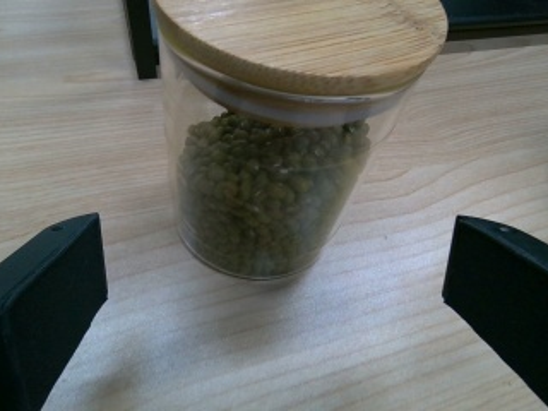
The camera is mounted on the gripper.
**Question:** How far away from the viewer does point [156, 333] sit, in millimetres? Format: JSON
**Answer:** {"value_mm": 118}

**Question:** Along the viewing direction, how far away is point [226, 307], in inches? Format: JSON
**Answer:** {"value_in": 5.0}

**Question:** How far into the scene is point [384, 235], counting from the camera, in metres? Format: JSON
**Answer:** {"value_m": 0.156}

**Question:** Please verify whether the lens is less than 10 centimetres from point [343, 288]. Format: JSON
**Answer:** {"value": false}

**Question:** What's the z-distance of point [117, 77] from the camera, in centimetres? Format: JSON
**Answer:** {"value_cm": 18.9}

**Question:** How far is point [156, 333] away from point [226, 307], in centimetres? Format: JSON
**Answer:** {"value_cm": 2.5}

